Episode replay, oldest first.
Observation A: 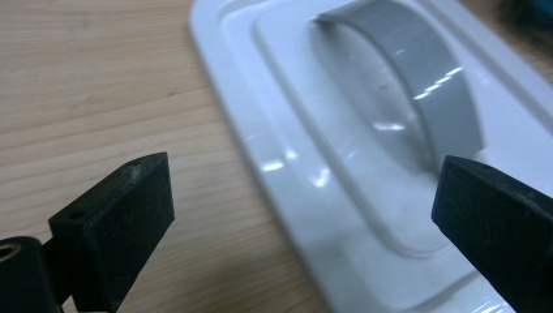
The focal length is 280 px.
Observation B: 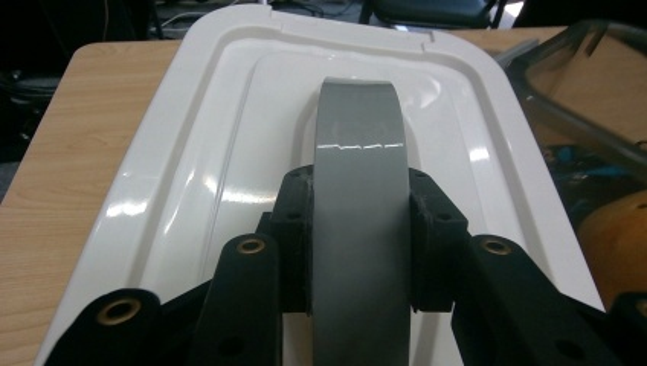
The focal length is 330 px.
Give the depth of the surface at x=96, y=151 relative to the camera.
29.3 centimeters

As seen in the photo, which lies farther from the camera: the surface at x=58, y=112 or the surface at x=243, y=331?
the surface at x=58, y=112

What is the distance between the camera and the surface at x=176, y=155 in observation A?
14.7 centimeters

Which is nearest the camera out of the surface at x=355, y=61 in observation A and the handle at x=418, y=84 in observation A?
the handle at x=418, y=84 in observation A

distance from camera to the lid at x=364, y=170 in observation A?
14.6 centimeters

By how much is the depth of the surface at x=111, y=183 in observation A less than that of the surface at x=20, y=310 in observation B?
13.4 centimeters

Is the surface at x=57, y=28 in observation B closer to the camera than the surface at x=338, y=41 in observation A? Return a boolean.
false

